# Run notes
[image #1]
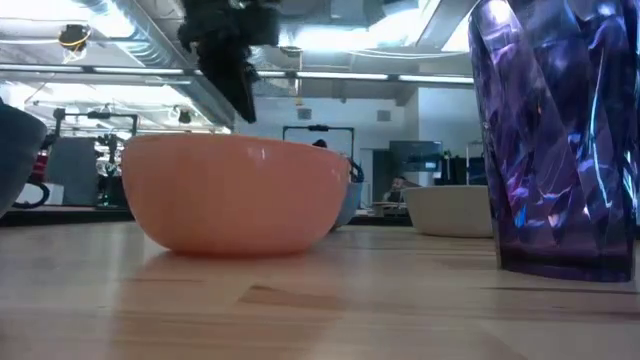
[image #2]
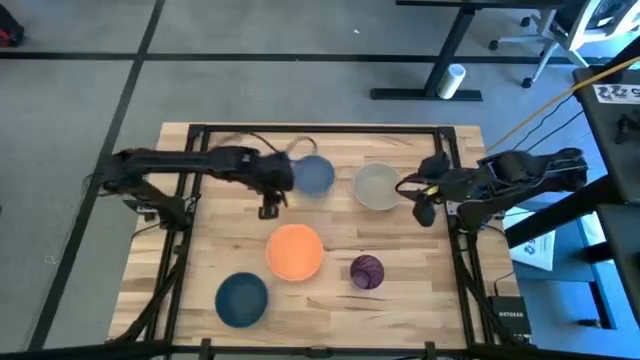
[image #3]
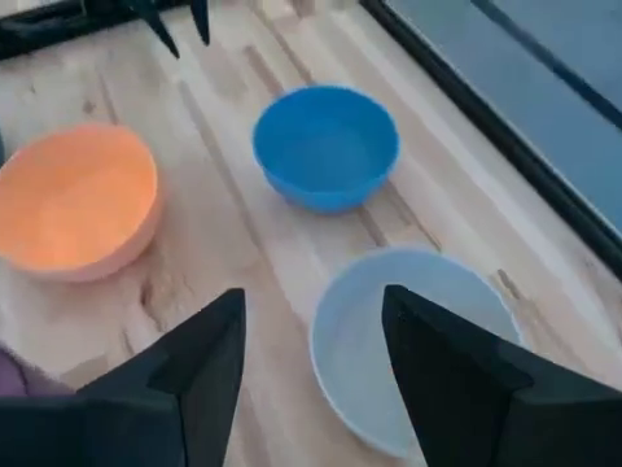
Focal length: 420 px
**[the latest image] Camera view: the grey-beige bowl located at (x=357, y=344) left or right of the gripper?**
right

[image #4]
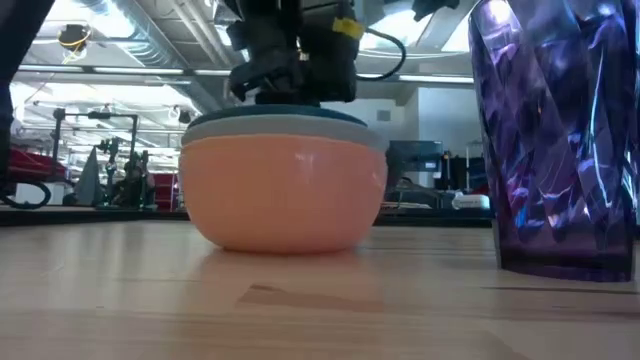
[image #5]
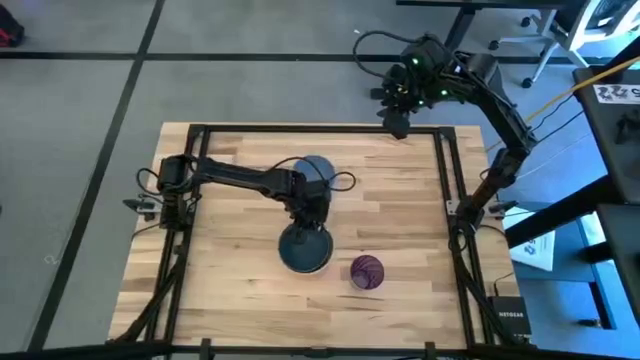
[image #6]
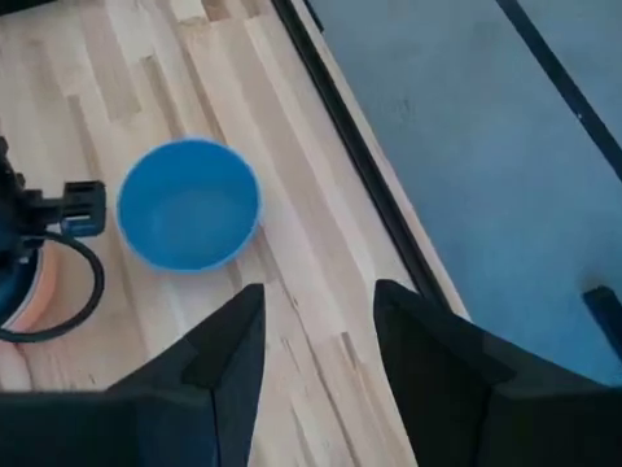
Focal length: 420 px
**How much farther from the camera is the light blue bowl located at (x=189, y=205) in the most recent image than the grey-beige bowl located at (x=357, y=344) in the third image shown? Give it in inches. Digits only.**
4.3

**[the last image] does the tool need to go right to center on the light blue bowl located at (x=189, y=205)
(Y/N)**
N.

